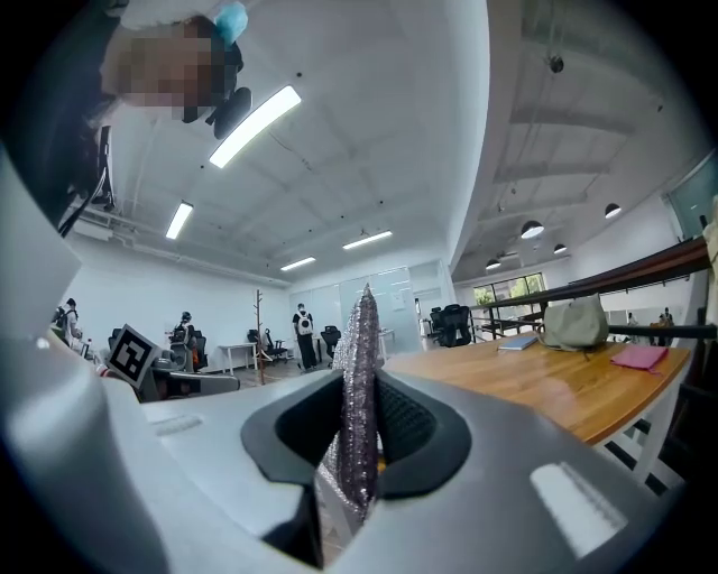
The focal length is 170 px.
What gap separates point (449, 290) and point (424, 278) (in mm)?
1071

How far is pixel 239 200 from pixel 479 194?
425.1 centimetres

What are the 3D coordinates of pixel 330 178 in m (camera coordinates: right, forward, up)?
(-0.555, 3.003, 2.174)

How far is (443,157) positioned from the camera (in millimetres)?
1927

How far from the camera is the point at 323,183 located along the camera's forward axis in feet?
10.14

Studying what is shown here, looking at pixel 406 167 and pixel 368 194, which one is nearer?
pixel 406 167

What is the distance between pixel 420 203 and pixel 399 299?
8.513ft

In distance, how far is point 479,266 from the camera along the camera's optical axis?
554.1 cm

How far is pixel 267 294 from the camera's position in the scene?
5.37 meters

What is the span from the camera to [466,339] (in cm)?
249.7

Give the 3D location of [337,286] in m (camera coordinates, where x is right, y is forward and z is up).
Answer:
(-0.672, 5.318, 0.054)

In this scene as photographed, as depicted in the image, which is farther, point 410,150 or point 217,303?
point 217,303

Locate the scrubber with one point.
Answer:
[361,380]

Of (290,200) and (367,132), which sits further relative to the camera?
(290,200)

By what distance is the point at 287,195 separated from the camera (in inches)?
127.39

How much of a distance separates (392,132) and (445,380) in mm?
3298

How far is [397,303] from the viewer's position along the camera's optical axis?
4520mm

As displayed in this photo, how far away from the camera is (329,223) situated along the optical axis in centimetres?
446.9
